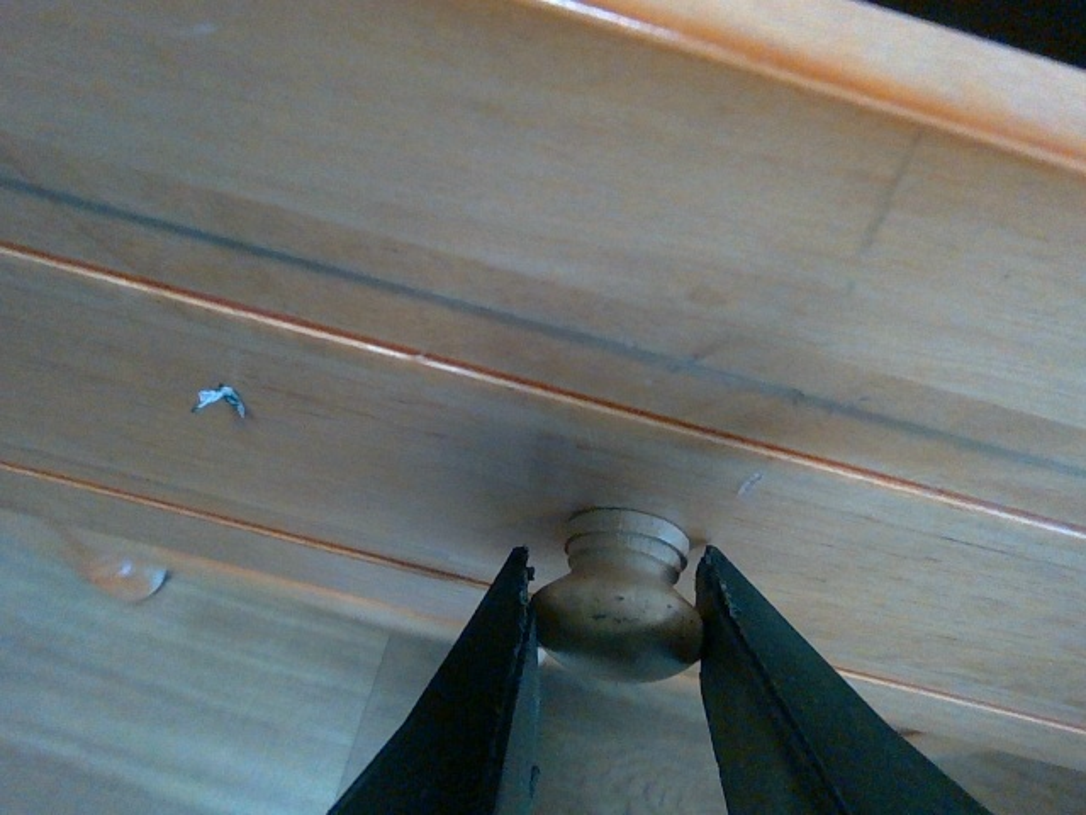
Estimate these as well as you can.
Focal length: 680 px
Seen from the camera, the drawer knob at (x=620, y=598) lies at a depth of 8 centimeters.
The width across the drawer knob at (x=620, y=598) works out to 2 centimeters.
